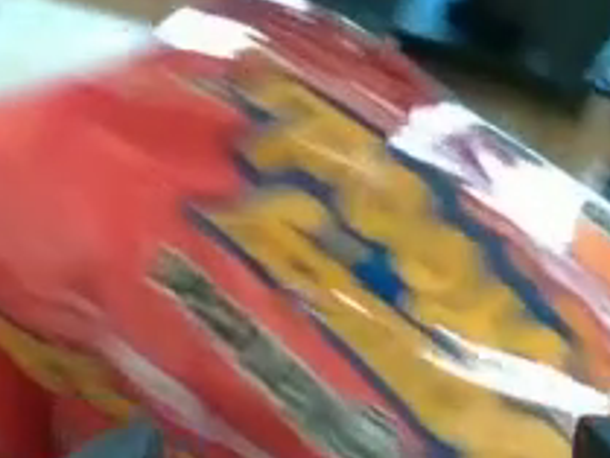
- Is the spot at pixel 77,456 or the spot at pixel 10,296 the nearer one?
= spot at pixel 77,456
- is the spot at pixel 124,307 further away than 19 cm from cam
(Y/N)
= N
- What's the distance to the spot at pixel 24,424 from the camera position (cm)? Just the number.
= 15
